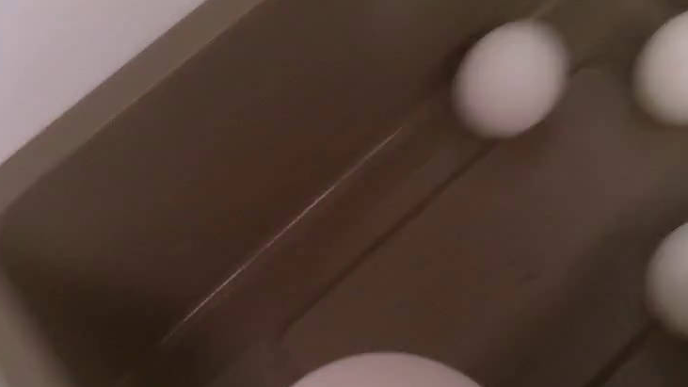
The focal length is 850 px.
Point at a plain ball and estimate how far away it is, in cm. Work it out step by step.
Position in the image: (508, 88)
Edge pixels: (462, 121), (560, 39)
Size in pixels = sqrt((560 - 462)**2 + (121 - 39)**2) = 128 px
Physical size ~ 5.4 cm
Distance = focal length * physical size / size in pixels = 850 * 5.4 / 128 = 35.9 cm
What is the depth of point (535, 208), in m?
0.328
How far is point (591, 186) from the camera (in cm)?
32.7
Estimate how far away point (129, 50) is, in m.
0.265
